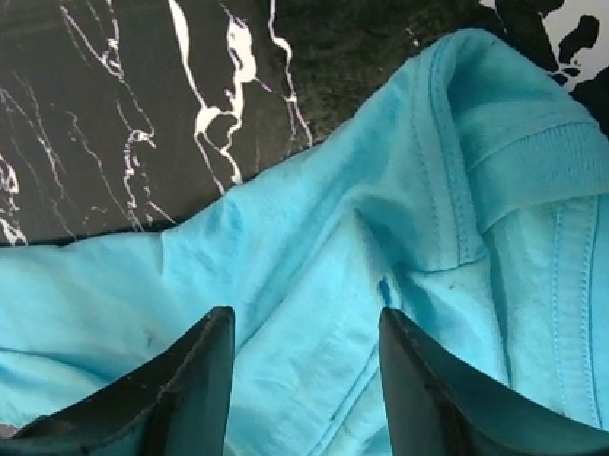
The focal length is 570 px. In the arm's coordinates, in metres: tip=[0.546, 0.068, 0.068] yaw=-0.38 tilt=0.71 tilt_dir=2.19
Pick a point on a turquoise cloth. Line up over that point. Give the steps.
Turquoise cloth: pixel (472, 204)
Spot straight below the gripper: (363, 268)
Gap right in the picture ≈ 0.025 m
Gap up in the picture ≈ 0.023 m
Picture right, in the arm's axes = (cos(yaw), sin(yaw)) = (cos(-0.38), sin(-0.38)) = (0.929, -0.371)
Picture up, in the arm's axes = (-sin(yaw), cos(yaw)) = (0.371, 0.929)
Move = gap right × picture right + gap up × picture up = 0.025 × (0.929, -0.371) + 0.023 × (0.371, 0.929) = (0.032, 0.012) m
Target = tip + move = (0.546, 0.068) + (0.032, 0.012) = (0.578, 0.080) m
Distance to move = √(0.032² + 0.012²) = 0.034 m
Already lined up (within 0.02 m)? 0.034 ≥ 0.02, so no
